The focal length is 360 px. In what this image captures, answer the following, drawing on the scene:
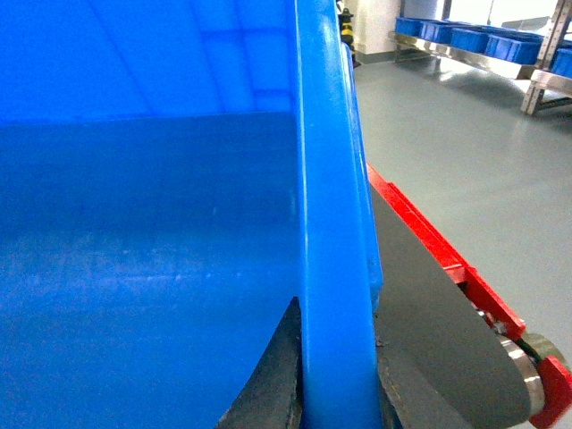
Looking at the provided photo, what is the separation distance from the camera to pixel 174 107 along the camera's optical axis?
294 mm

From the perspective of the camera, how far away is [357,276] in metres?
0.080

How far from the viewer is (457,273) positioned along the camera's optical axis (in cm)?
50.2

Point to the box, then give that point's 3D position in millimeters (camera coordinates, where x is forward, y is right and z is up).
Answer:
(327, 179), at (92, 9, 11)

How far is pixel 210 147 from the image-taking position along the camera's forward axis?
288 millimetres

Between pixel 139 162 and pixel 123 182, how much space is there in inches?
0.81

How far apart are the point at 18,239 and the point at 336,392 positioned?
309 millimetres

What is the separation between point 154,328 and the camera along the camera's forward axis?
0.763 feet

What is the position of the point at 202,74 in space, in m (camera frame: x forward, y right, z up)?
(0.273, -0.070, 0.113)

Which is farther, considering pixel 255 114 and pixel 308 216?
pixel 255 114

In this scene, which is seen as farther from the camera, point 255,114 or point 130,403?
point 255,114

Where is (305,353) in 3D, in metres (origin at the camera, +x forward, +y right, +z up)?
(0.074, 0.002, -0.027)

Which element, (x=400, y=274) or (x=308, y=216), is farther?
(x=400, y=274)

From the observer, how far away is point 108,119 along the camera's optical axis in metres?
0.304

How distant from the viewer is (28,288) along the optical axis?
10.28 inches

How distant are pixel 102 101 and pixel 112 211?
0.308ft

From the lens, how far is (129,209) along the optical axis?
0.908 feet

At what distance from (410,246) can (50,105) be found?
1.417 ft
